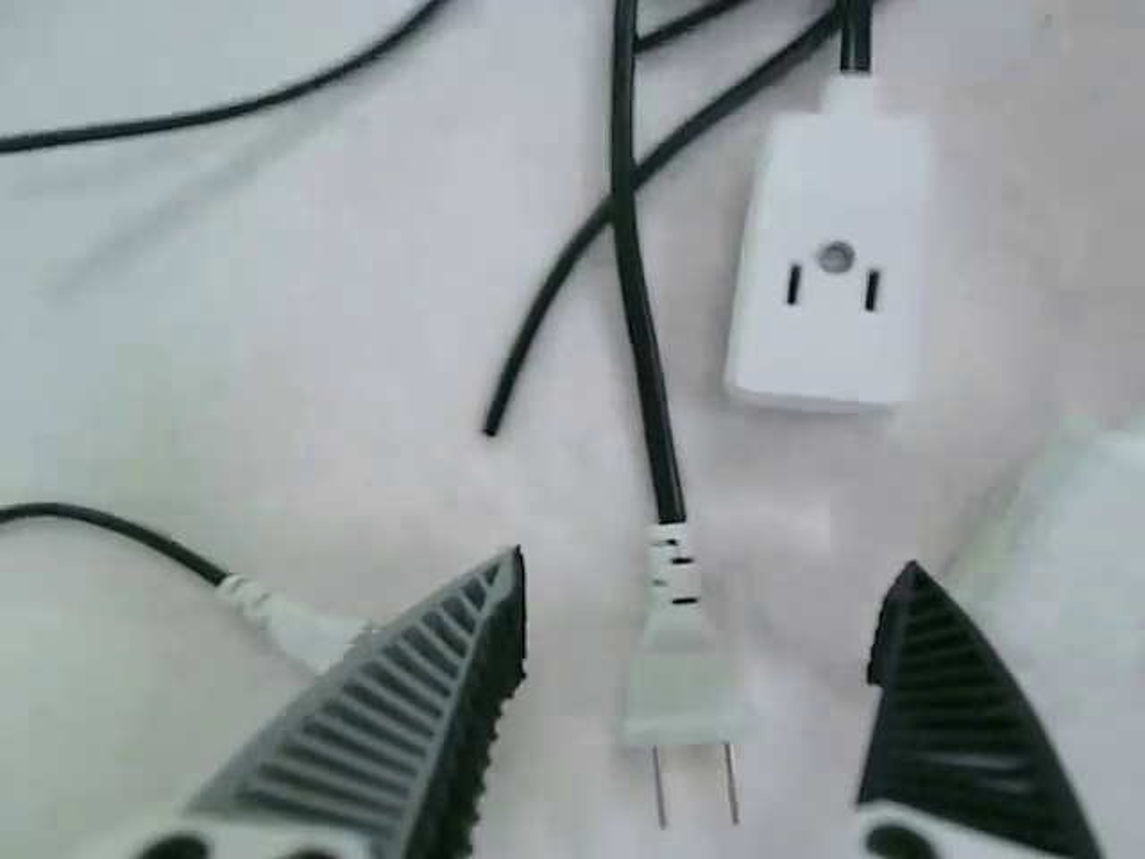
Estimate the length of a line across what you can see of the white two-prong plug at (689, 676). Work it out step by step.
Actual size ≈ 1.9 cm
Edge pixels: (630, 670), (737, 681)
Size in the image = √((737 − 630)² + (681 − 670)²) = 108 px
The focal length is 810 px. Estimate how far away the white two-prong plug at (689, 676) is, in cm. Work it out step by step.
Distance from the camera = focal length × actual size ÷ size in the image = 810 × 1.9 ÷ 108 = 14.2 cm
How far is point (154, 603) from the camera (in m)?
0.181
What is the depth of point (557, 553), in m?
0.162
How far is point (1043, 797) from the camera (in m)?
0.079
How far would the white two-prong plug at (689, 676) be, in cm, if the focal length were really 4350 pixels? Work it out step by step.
Distance from the camera = focal length × actual size ÷ size in the image = 4350 × 1.9 ÷ 108 = 76.5 cm
